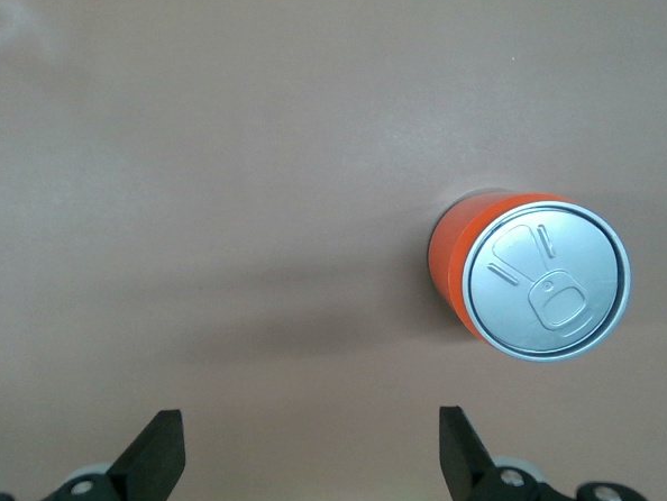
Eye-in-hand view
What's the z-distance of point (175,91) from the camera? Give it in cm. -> 64.7cm
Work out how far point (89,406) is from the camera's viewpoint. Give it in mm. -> 728mm
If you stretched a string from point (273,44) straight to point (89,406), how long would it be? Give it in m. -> 0.653m
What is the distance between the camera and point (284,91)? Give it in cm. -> 63.2cm
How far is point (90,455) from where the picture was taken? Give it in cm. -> 73.9cm
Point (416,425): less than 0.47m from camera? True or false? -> False
